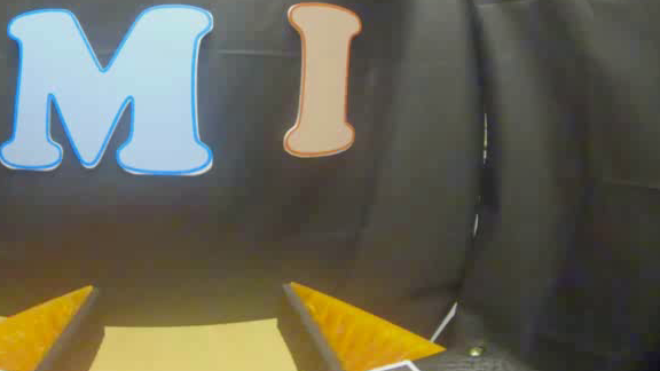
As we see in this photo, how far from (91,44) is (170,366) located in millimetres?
652

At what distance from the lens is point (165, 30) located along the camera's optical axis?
51.9 centimetres

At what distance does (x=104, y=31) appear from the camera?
1.560 ft

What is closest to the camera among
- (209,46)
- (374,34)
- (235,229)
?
(209,46)

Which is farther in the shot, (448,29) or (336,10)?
(448,29)

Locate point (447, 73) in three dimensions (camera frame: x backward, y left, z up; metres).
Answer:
(-0.758, -0.278, 0.257)

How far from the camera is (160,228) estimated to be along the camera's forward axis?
58.2cm

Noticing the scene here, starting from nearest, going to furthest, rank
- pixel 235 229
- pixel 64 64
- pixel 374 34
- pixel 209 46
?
pixel 64 64 → pixel 209 46 → pixel 235 229 → pixel 374 34

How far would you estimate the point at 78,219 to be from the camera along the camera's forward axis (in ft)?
1.654

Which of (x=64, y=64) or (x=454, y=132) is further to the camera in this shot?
(x=454, y=132)

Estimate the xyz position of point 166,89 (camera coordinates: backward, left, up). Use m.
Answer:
(-0.537, 0.262, 0.178)

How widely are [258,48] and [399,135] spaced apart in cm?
34.7

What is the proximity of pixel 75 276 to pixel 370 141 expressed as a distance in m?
0.643

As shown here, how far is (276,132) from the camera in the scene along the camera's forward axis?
25.67 inches

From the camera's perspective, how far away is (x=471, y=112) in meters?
0.768

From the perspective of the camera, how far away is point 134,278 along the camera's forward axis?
0.579 metres

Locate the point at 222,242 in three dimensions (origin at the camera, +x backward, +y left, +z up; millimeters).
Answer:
(-648, 189, -121)

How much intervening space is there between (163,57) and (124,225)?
0.335 meters

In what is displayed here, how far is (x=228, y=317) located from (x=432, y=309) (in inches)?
17.95

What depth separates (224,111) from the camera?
596 millimetres

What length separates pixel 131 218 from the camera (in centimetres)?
55.1

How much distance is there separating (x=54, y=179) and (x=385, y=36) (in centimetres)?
73.9

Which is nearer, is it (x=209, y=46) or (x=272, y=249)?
(x=209, y=46)
